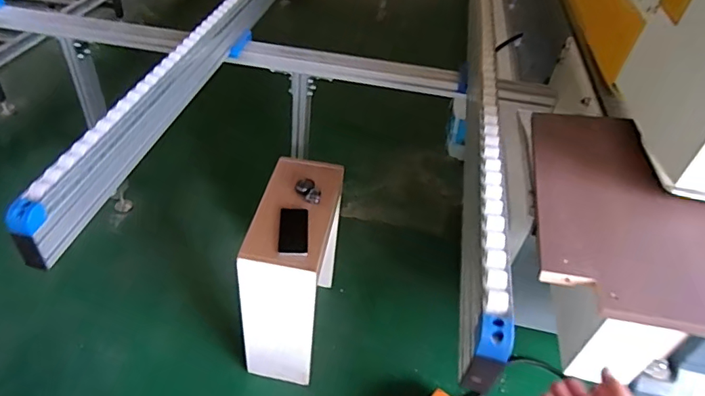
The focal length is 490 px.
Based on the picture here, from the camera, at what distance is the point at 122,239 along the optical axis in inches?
73.85

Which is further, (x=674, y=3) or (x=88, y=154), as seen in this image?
(x=674, y=3)

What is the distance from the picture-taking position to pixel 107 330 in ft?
5.31

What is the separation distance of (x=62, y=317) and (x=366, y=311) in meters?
1.09

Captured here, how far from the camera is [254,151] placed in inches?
91.12

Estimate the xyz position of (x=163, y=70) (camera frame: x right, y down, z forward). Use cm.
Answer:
(-41.7, -27.9, 104.3)

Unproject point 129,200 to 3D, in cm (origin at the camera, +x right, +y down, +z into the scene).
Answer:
(-94.6, 0.6, 195.4)

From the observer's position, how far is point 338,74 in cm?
146.7

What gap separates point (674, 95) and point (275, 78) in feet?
5.53

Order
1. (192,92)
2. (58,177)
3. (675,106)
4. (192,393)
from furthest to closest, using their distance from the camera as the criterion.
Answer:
1. (192,393)
2. (192,92)
3. (675,106)
4. (58,177)

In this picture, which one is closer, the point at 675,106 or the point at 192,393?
the point at 675,106

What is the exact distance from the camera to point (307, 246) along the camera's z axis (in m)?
1.17

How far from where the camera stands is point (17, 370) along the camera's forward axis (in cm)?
136.6

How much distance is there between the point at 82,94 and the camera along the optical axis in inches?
63.05

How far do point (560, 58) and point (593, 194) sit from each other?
682 millimetres

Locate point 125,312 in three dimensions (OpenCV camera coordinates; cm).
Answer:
(-85.1, 42.7, 170.5)

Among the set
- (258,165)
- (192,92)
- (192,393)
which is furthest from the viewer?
(258,165)

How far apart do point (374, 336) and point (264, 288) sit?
567 millimetres

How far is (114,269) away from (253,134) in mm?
886

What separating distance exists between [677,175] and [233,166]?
1838 millimetres

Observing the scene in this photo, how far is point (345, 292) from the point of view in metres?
1.74

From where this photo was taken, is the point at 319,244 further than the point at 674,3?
Yes

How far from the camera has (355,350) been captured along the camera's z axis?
5.174ft
